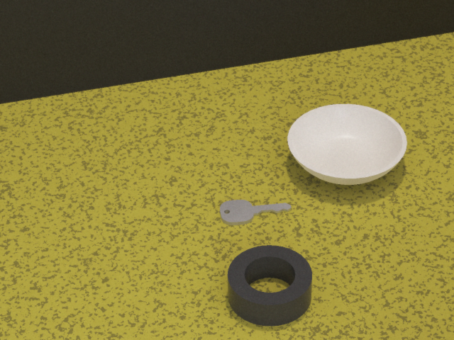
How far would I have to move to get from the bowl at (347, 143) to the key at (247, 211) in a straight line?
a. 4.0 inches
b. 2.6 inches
a. 4.0 inches
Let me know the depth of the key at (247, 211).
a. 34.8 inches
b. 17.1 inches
a. 34.8 inches
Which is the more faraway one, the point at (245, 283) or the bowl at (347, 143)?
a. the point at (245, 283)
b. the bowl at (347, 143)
b. the bowl at (347, 143)
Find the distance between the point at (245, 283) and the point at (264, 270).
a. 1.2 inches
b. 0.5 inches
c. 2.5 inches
a. 1.2 inches
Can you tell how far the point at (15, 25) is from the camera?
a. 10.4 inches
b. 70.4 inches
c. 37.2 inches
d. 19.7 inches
c. 37.2 inches
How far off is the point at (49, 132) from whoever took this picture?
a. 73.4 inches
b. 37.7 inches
b. 37.7 inches
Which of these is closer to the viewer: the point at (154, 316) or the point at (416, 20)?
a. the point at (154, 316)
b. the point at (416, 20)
a. the point at (154, 316)
